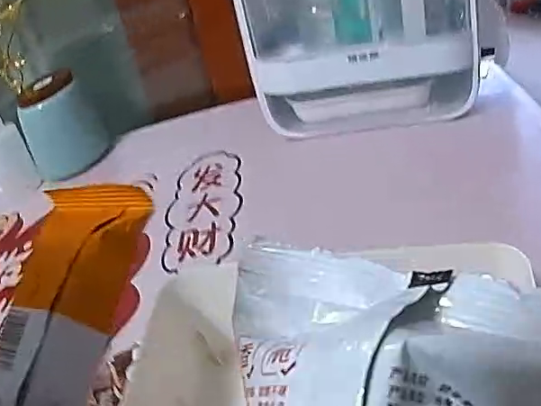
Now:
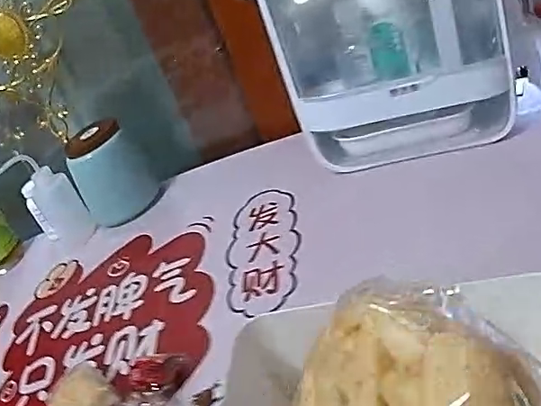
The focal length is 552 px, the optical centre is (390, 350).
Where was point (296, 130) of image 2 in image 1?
[251, 94]
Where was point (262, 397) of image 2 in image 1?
[183, 357]
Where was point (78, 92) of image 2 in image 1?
[40, 47]
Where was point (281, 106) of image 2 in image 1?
[239, 71]
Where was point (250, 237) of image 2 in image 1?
[192, 197]
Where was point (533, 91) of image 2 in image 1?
[497, 73]
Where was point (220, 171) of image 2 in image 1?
[169, 131]
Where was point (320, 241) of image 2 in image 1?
[262, 206]
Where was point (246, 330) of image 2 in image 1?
[168, 286]
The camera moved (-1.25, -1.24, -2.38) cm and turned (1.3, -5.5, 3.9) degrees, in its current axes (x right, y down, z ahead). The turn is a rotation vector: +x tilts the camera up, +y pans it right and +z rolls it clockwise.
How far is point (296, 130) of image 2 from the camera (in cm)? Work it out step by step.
Match in image 1: (251, 94)
Lens distortion: too large to triangulate
Estimated depth ≈ 77.2 cm
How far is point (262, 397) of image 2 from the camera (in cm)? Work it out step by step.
Match in image 1: (183, 357)
Lens distortion: too large to triangulate
Estimated depth ≈ 40.1 cm
